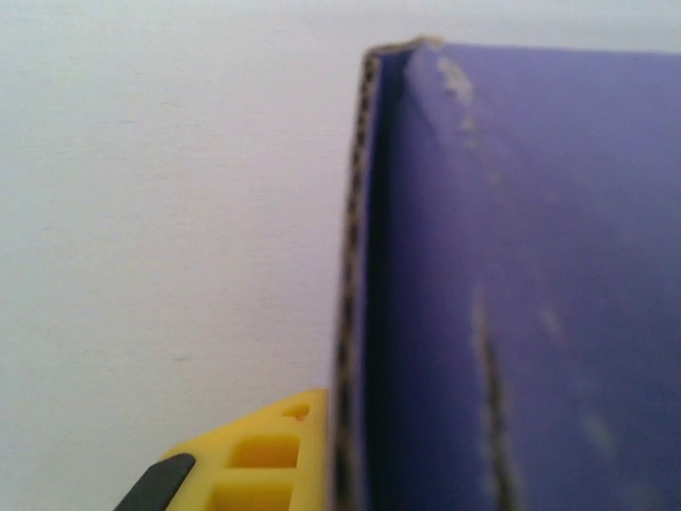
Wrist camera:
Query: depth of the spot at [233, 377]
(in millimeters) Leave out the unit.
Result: 111
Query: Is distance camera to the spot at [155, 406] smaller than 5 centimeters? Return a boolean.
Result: False
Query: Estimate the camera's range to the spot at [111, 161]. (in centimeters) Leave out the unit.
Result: 11.4
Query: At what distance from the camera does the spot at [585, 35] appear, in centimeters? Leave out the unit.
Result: 14.1
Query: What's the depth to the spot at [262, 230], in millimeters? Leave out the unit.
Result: 117
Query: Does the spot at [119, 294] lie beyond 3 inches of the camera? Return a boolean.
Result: True
